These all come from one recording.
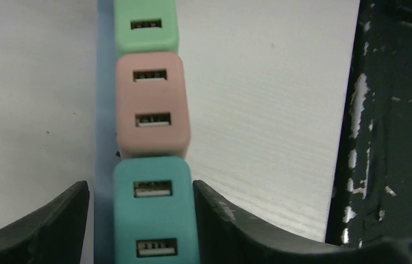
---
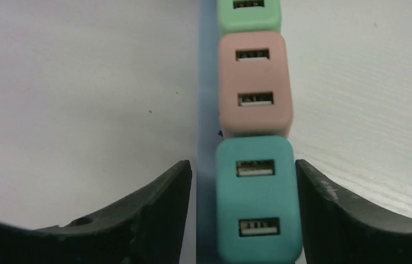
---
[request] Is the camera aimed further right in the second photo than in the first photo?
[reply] no
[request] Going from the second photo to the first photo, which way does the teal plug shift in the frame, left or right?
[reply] left
